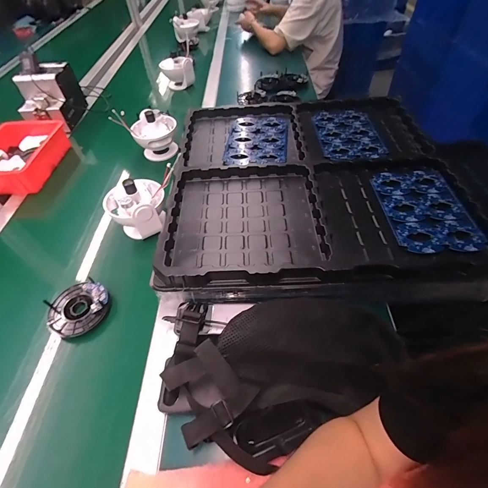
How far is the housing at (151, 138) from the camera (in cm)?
78.9
